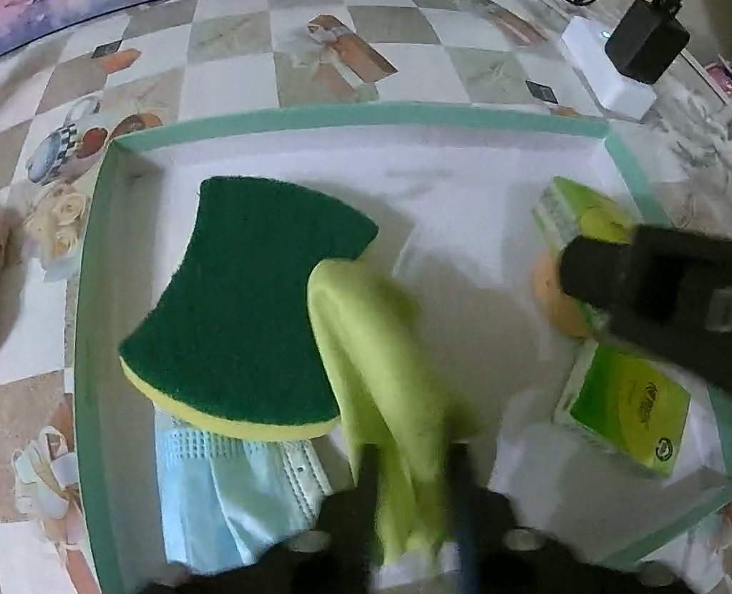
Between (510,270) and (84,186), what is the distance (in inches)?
9.38

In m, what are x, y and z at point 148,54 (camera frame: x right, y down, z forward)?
(-0.164, -0.183, 0.262)

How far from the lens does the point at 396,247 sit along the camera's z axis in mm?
205

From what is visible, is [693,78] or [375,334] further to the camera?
[693,78]

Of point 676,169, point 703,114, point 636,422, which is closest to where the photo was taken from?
point 636,422

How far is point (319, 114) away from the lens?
0.21 meters

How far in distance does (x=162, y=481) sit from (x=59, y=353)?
8.8 centimetres

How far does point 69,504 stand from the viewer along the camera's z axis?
141 mm

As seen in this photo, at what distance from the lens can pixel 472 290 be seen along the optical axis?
200 millimetres

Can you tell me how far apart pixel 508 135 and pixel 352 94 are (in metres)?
0.10

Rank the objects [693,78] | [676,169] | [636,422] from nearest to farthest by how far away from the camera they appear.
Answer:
[636,422], [676,169], [693,78]

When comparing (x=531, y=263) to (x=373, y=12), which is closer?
(x=531, y=263)

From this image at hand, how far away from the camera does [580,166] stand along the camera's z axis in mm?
249

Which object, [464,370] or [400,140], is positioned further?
[400,140]

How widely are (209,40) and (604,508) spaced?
0.38m

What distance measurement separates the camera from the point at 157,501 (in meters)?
0.14

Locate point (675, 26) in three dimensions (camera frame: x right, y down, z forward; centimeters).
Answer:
(22.5, -21.9, 22.5)

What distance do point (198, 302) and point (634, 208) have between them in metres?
0.24

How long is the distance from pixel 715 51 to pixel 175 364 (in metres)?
0.92

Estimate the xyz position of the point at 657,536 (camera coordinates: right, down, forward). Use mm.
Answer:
(129, 104, 141)

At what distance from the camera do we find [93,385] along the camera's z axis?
0.483ft

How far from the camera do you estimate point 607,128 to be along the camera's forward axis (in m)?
0.23

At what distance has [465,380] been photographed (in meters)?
0.18
